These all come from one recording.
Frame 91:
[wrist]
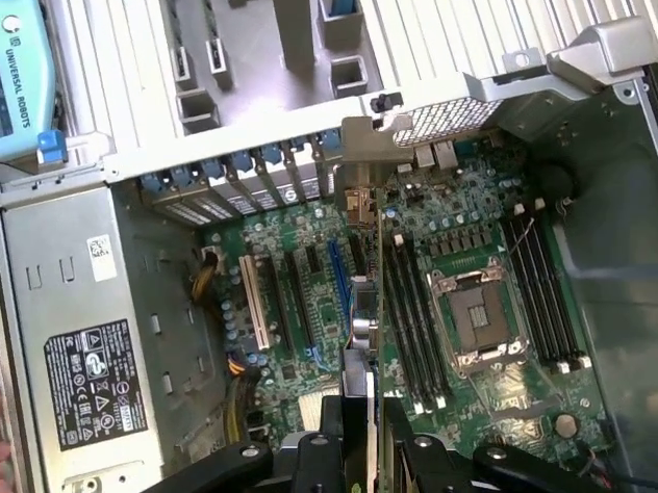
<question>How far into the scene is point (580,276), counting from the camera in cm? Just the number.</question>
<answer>36.6</answer>
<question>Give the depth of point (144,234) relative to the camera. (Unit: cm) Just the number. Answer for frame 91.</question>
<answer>27.5</answer>
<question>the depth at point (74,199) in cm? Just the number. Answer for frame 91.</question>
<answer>24.2</answer>
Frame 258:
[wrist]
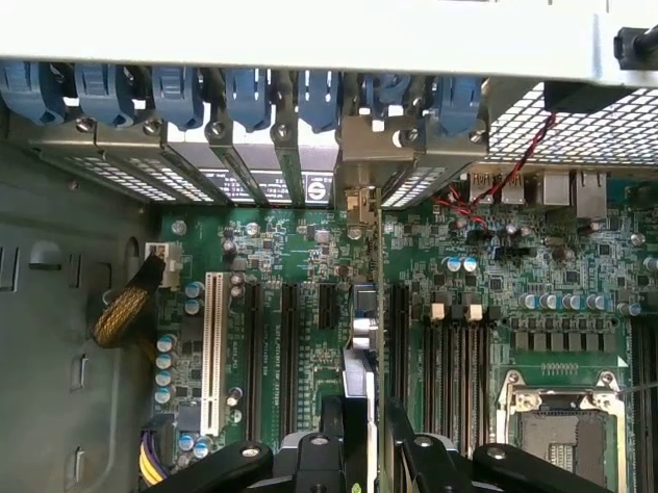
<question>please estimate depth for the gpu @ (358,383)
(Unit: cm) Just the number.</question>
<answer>12.8</answer>
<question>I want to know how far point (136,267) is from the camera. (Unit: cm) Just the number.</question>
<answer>22.0</answer>
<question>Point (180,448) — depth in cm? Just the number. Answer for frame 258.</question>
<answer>21.9</answer>
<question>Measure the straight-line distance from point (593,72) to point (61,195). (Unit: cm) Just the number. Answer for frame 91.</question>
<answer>32.9</answer>
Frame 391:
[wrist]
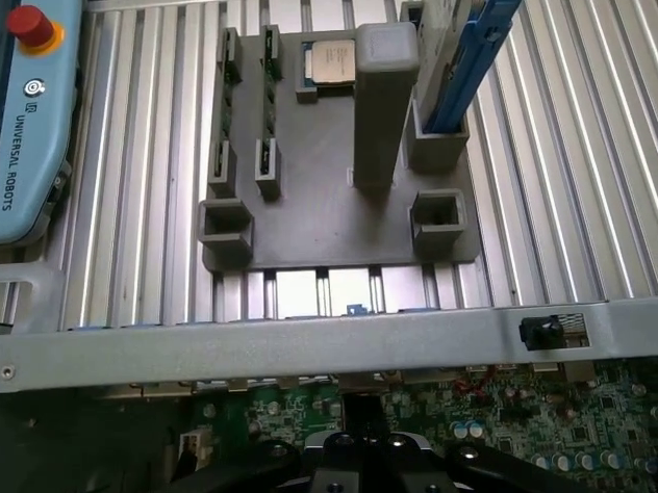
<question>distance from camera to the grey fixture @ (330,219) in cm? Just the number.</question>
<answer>31.6</answer>
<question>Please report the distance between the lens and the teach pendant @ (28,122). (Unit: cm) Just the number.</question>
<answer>31.6</answer>
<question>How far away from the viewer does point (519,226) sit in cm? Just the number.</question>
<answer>31.5</answer>
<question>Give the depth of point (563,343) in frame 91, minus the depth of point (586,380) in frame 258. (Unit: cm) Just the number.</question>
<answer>13.6</answer>
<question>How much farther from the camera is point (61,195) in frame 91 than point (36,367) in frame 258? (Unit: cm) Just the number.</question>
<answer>10.0</answer>
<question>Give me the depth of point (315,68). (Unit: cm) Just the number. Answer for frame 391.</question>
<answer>34.4</answer>
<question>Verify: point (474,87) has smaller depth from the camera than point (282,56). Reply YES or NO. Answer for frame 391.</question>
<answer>YES</answer>
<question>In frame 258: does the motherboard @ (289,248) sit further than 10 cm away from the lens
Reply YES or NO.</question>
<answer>YES</answer>
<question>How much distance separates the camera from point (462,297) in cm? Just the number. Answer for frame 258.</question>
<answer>23.3</answer>
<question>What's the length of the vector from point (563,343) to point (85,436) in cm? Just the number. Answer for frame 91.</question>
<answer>38.1</answer>
